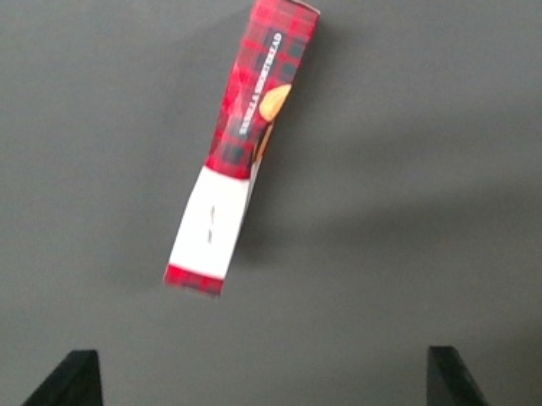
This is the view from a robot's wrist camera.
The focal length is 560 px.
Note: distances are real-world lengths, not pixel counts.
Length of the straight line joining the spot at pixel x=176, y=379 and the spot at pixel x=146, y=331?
5.5cm
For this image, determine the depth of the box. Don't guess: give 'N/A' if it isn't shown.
36.2cm
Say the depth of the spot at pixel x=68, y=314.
51.2cm
